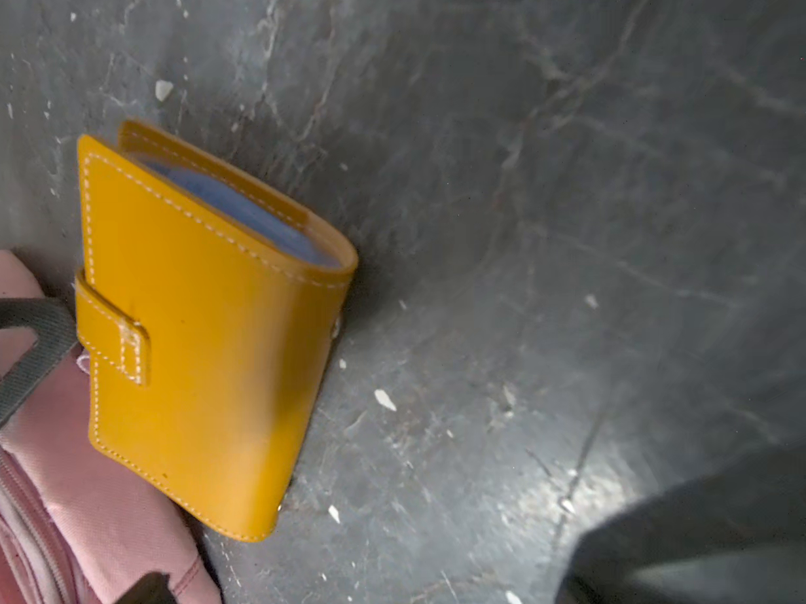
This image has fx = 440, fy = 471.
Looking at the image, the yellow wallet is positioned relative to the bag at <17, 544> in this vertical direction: up.
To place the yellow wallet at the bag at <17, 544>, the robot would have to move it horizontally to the left in the image.
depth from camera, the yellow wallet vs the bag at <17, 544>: closer
